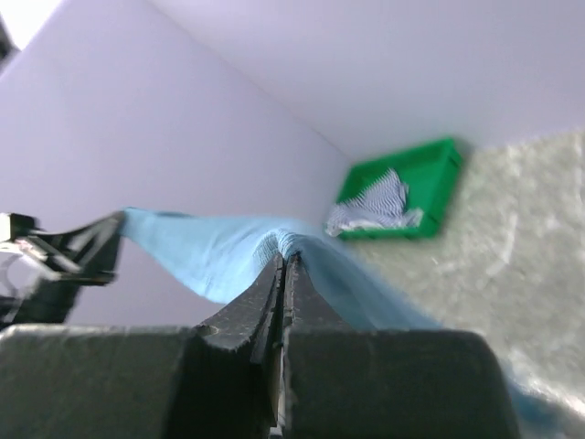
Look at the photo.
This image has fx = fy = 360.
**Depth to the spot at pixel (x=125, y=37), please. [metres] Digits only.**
0.828

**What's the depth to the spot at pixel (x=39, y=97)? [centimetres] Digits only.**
75.0

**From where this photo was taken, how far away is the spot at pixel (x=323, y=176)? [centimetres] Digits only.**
106.9

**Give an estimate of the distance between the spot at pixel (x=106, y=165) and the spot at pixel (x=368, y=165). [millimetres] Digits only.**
680

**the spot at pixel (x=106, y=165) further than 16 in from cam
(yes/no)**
yes

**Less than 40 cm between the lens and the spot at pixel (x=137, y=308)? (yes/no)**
no

